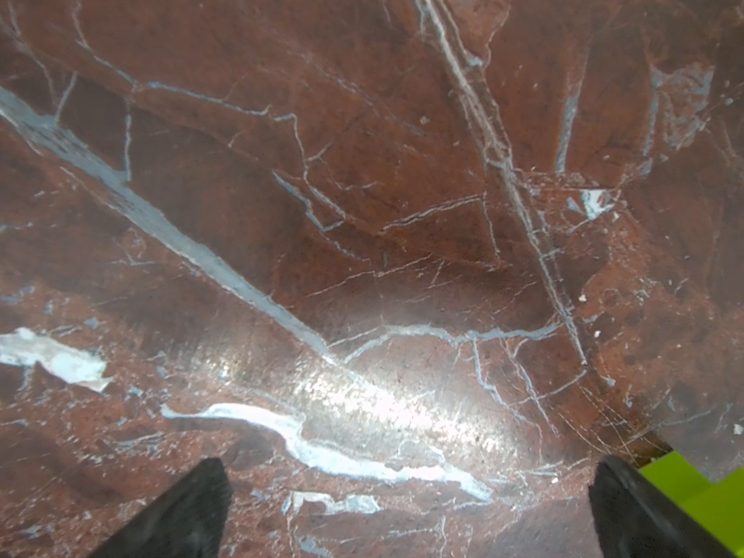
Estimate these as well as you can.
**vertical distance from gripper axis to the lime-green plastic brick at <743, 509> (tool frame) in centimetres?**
3.1 down

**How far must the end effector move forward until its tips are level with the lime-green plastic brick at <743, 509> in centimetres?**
1.2

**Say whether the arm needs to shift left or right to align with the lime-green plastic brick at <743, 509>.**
right

